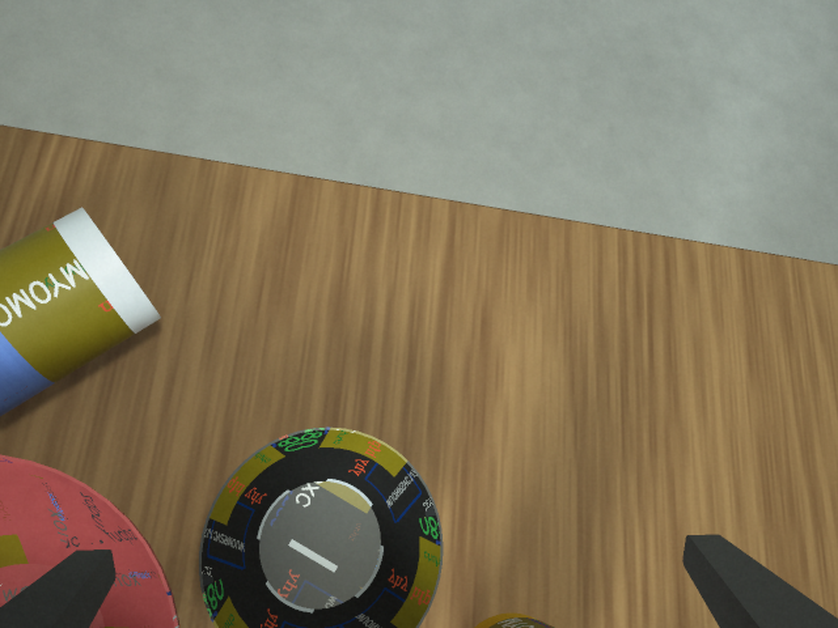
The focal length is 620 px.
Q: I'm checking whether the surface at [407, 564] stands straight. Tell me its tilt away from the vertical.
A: Approx. 28 deg.
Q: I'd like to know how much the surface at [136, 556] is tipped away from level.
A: Approx. 61 deg.
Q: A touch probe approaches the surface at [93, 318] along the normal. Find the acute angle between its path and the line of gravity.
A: Approx. 51 deg.
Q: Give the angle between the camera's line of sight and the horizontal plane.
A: Approx. 70 deg.
